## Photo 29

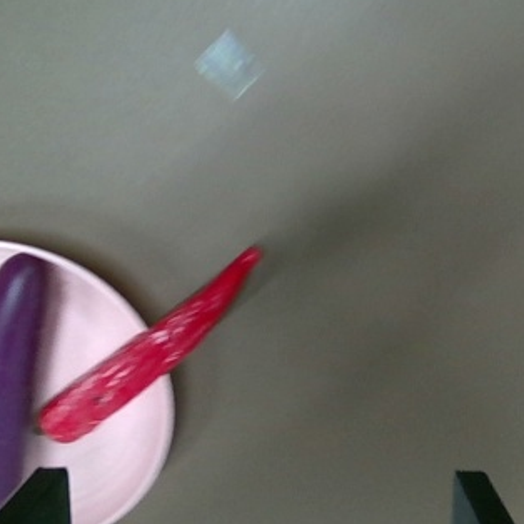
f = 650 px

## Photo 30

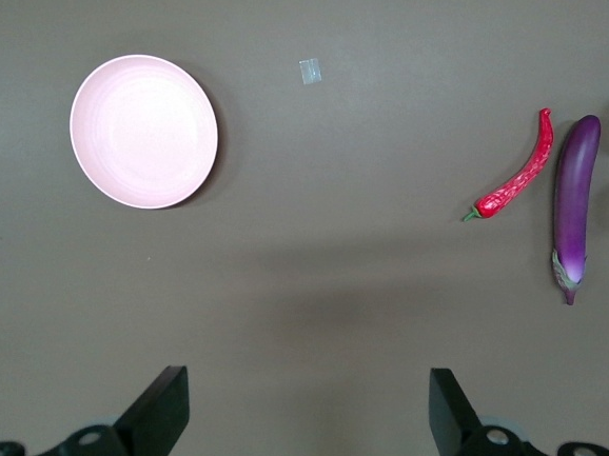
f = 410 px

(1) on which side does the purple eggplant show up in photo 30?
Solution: right
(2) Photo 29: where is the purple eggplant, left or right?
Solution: left
